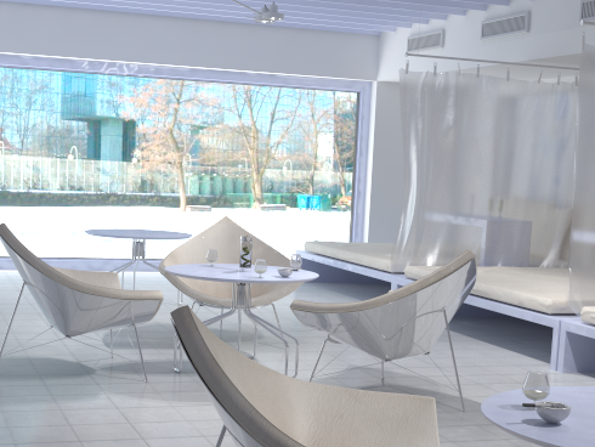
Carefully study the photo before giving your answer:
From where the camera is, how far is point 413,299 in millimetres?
4912

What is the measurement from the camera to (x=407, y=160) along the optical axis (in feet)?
27.2

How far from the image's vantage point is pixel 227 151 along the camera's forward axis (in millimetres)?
12501

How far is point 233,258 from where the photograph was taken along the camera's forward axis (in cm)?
693

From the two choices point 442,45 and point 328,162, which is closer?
point 442,45

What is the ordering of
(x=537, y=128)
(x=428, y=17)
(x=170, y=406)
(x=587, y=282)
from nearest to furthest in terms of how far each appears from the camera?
1. (x=170, y=406)
2. (x=587, y=282)
3. (x=537, y=128)
4. (x=428, y=17)

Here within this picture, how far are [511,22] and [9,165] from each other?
573cm

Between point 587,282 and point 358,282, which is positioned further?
point 358,282

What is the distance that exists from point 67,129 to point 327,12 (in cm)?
358

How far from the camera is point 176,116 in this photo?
12.3 meters

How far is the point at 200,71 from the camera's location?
1064cm

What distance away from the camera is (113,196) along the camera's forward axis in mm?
12071

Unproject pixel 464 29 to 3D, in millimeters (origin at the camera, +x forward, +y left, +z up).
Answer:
(9481, -1441, 1667)

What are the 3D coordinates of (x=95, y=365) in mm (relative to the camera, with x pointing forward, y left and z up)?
(5701, 1082, -756)

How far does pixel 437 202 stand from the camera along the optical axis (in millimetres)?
8359

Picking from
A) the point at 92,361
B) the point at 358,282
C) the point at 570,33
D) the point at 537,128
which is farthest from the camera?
the point at 358,282

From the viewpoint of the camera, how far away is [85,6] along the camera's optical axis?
33.0 ft

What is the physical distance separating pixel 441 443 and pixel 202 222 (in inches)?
326

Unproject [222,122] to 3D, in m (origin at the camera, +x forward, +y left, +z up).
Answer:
(12.46, 0.86, 1.16)

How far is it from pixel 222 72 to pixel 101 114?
1.92m

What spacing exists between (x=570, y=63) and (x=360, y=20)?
2.34m

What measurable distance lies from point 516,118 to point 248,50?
315 centimetres

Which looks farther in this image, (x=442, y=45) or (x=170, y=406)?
(x=442, y=45)
